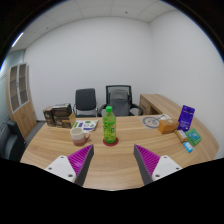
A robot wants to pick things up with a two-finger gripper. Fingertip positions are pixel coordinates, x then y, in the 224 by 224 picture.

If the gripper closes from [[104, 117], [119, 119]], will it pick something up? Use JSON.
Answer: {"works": false, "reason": "slips"}

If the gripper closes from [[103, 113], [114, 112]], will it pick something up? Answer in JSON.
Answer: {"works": true}

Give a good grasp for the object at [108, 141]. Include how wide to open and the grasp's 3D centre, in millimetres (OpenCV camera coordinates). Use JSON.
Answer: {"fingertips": [[101, 113], [116, 113]], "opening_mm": 73, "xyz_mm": [-17, 10, 411]}

